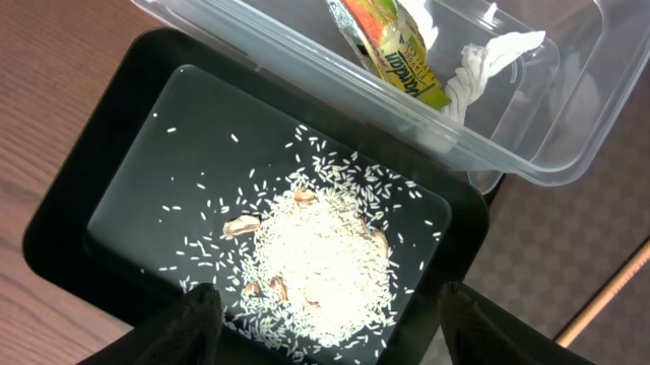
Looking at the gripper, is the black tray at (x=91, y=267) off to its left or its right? I'm going with left.
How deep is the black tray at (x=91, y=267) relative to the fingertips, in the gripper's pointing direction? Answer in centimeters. Around 12 cm to go.
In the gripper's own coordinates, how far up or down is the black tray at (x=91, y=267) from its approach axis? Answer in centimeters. It's 9 cm down.
